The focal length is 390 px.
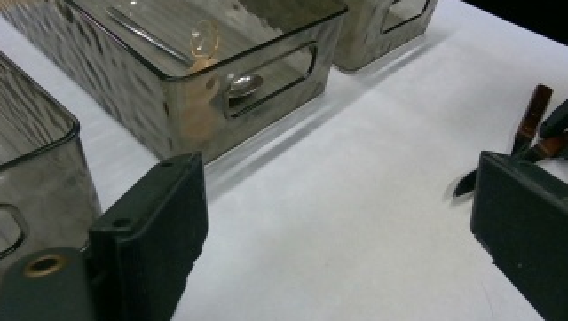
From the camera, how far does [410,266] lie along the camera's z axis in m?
0.223

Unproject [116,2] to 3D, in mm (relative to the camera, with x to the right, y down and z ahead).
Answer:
(-163, -154, 381)

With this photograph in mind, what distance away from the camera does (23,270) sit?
6.4cm

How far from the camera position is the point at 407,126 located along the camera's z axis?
1.016 ft

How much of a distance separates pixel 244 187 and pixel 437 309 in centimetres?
13.4

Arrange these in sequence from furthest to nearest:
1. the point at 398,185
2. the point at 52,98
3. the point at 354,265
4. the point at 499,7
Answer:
the point at 499,7, the point at 398,185, the point at 354,265, the point at 52,98

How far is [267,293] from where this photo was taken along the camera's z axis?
20.4 cm

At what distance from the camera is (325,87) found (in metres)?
0.332

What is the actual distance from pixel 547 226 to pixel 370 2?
0.265 m

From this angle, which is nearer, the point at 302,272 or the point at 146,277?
the point at 146,277

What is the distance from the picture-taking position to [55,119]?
0.586 feet

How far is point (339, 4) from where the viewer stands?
27.6 cm

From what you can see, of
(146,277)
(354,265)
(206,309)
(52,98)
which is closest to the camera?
(146,277)

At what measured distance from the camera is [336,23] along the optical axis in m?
0.269

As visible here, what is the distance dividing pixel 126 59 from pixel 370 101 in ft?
0.641

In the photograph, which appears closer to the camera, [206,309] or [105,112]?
[206,309]

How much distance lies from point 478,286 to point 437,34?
31.1 centimetres

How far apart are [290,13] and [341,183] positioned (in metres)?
0.152

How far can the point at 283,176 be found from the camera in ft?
0.848

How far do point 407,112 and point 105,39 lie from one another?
0.232m

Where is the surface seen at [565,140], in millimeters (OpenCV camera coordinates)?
(238, -16, 307)

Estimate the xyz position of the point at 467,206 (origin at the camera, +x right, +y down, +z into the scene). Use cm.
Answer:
(12.7, 3.2, 25.9)

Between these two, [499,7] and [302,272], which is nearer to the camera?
[302,272]
